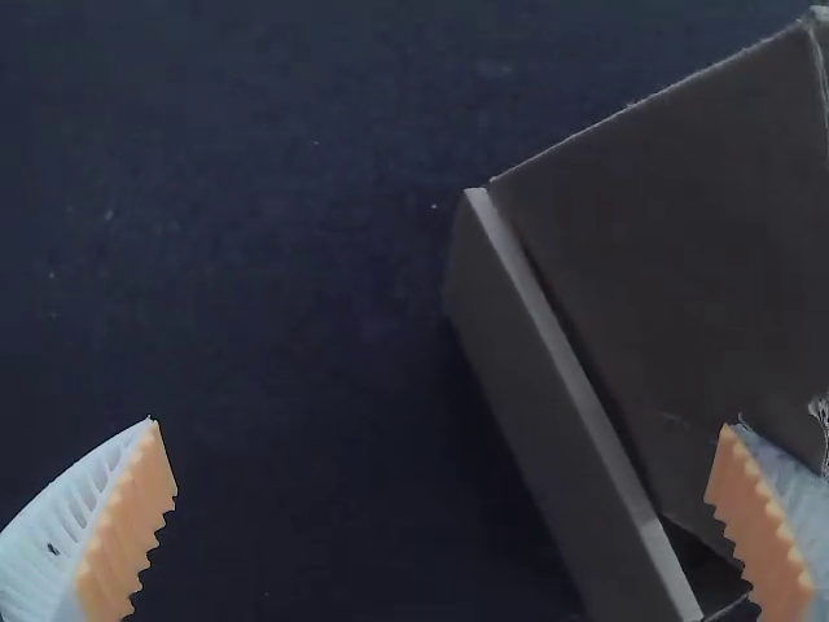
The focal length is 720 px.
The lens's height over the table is twenty-five centimetres.
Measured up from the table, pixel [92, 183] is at zero centimetres.
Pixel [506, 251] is eight centimetres above the table.
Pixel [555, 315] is eight centimetres above the table.
